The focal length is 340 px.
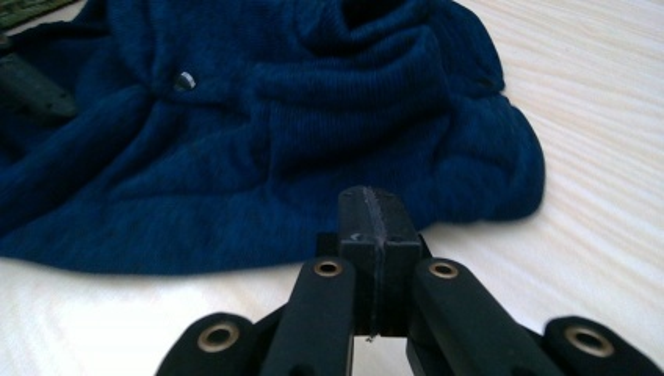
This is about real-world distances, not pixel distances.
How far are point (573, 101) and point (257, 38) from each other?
18.8cm

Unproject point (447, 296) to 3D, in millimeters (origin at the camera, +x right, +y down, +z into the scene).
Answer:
(22, 21, 64)

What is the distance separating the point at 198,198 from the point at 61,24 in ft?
0.564

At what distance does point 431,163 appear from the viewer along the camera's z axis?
0.170 metres

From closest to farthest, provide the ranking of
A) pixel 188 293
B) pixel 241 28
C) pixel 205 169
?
pixel 188 293 < pixel 205 169 < pixel 241 28

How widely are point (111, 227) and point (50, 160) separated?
4.5cm

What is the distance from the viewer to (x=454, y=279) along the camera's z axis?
0.069 meters

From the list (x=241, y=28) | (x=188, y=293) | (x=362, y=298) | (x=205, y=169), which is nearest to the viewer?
(x=362, y=298)

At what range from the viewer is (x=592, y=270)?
0.485 feet

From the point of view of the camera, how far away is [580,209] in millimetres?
163

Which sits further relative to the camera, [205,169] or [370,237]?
[205,169]

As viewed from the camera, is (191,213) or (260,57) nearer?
(191,213)

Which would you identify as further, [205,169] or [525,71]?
[525,71]

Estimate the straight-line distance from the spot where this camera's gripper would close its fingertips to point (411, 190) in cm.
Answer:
6.0

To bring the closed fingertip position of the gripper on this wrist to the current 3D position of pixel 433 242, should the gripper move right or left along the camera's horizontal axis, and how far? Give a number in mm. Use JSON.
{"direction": "right", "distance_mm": 38}

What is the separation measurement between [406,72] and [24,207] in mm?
192

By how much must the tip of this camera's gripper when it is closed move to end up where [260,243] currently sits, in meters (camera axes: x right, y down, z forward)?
(-0.040, 0.018, 0.039)

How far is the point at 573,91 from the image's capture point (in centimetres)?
20.3

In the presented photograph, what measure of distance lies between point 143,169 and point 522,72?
0.231 meters

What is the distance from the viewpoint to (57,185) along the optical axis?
0.167m

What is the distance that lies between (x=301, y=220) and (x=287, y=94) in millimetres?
58

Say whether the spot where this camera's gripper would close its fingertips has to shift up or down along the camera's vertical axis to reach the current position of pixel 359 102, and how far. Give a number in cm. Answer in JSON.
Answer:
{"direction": "up", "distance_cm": 4.5}

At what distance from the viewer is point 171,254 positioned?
0.152 meters

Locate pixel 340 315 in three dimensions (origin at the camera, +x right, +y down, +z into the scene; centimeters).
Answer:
(0.2, 2.3, 6.0)

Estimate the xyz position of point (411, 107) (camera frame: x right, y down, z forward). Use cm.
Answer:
(3.8, -3.8, 16.2)

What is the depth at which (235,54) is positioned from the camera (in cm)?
19.6

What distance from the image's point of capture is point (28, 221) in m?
0.164
